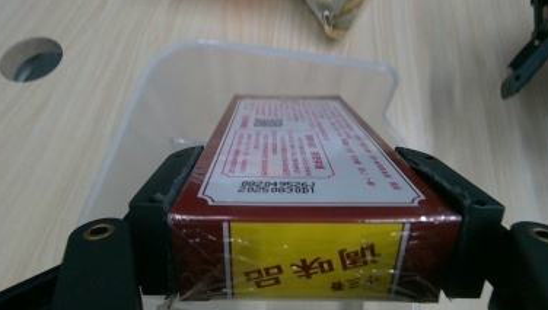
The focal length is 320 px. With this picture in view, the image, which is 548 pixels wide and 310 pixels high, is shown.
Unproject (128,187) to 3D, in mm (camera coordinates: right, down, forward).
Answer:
(-68, 15, 147)

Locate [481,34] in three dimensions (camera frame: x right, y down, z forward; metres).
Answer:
(0.201, -0.117, 0.304)

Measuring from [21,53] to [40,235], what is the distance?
0.582ft

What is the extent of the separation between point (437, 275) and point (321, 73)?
0.398ft

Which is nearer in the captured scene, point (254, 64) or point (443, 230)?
point (443, 230)

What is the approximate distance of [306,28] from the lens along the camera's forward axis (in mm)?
296

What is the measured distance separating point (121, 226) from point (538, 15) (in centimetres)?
26.4

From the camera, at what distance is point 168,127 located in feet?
0.58

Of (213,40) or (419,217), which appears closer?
(419,217)

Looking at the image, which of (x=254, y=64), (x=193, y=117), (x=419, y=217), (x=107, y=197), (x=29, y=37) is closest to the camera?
(x=419, y=217)

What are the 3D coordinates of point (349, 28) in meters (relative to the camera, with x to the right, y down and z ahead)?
(0.070, -0.119, 0.295)

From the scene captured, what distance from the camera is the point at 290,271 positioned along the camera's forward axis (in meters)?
0.07

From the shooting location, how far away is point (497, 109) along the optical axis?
0.873 feet

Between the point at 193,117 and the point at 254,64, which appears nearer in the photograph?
the point at 254,64

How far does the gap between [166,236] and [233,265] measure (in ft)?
0.05

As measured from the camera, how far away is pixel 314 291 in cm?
7.1

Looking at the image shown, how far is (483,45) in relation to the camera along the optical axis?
297mm

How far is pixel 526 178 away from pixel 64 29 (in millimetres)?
409

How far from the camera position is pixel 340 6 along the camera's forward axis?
0.935ft

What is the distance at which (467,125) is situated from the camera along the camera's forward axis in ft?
0.84

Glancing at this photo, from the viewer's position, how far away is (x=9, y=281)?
0.633 ft

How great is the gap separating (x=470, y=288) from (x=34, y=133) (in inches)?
11.22

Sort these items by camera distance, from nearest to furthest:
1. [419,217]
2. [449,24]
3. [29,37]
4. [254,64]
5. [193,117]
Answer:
[419,217] < [254,64] < [193,117] < [29,37] < [449,24]
